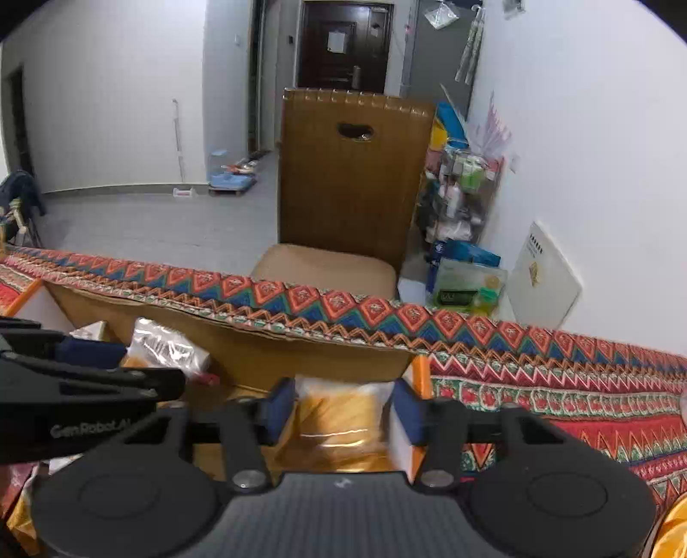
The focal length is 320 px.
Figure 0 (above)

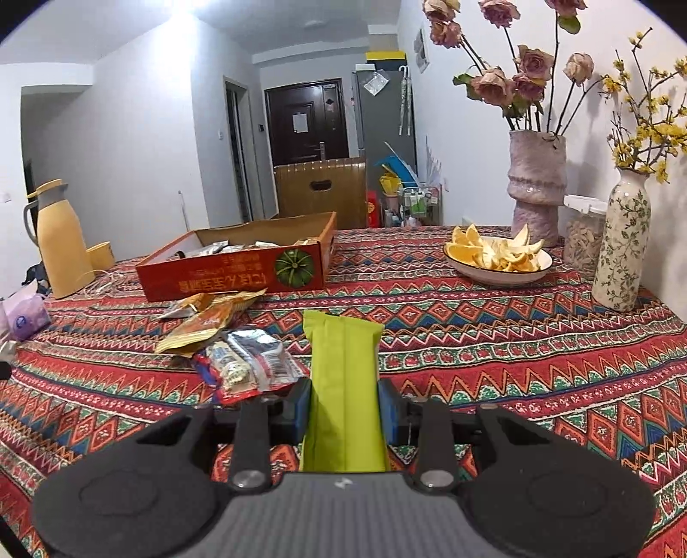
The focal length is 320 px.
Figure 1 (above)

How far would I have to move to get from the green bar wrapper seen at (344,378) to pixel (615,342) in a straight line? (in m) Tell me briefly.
Straight line: 0.34 m.

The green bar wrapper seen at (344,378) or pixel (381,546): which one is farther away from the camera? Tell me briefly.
The green bar wrapper seen at (344,378), I'd say.

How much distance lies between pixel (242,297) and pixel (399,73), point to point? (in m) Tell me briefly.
Around 3.06 m, point to point.

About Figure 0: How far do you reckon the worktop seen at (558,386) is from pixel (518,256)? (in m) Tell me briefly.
Estimated: 1.07 m.

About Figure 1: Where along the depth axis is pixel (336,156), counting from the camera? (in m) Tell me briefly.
Depth: 4.45 m.

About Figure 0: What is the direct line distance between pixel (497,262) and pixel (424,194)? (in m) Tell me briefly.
Roughly 0.78 m in a straight line.

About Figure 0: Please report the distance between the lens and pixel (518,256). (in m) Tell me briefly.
The camera is 1.14 m from pixel (518,256).

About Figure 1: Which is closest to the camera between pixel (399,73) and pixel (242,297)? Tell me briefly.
Pixel (242,297) is the nearer one.

